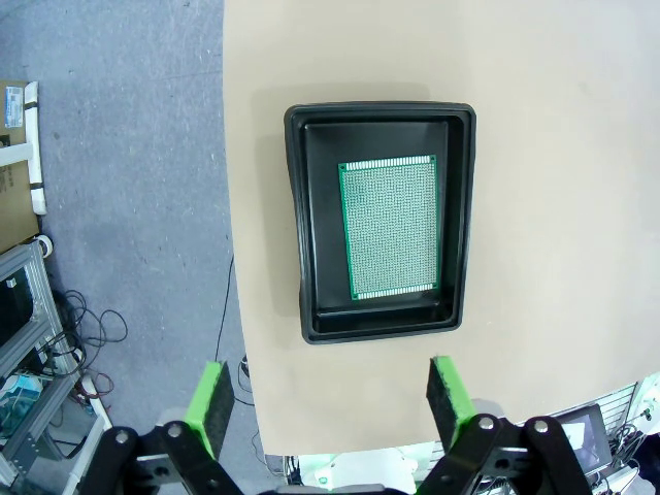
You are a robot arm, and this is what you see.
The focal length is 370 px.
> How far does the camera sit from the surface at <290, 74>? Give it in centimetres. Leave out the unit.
25.9
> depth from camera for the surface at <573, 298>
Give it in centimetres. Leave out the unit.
35.4
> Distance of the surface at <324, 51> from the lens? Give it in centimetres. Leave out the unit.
25.4
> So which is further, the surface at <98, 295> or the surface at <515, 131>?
surface at <98, 295>
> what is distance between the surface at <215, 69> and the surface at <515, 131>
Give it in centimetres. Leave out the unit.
98.6
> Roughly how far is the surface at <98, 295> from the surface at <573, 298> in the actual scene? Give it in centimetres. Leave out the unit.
146.2
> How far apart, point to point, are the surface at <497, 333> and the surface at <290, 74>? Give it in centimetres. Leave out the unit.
31.7
